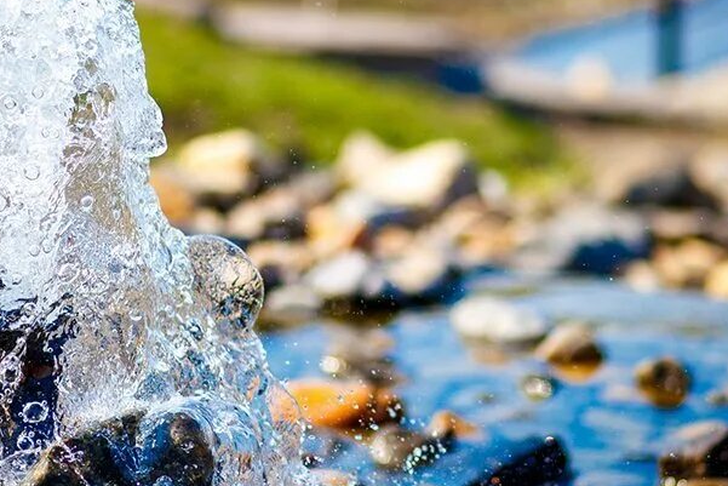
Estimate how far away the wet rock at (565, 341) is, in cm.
514.8
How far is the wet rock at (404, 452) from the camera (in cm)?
419.1
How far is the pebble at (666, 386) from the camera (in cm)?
489.5
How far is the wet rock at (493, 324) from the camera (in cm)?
539.1
